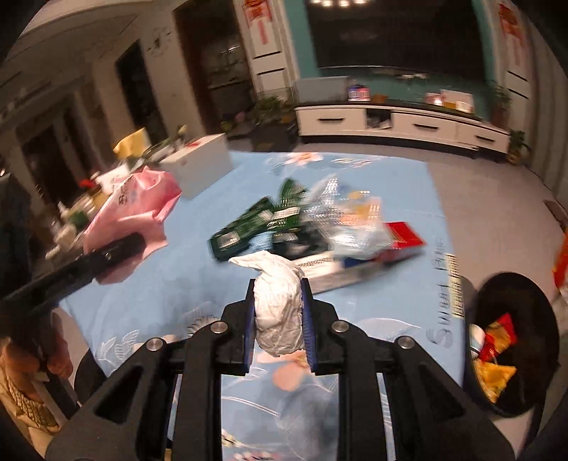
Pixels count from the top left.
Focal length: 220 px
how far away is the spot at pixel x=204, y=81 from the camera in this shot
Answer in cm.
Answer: Approx. 238.3 centimetres
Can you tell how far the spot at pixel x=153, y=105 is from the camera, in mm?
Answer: Approx. 3033 millimetres
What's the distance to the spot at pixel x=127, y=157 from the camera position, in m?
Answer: Approx. 0.675 metres
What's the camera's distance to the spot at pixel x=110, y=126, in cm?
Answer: Approx. 248.5 centimetres
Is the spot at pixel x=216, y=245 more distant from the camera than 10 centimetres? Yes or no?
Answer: Yes
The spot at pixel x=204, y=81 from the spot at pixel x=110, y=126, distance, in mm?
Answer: Approx. 1802 millimetres
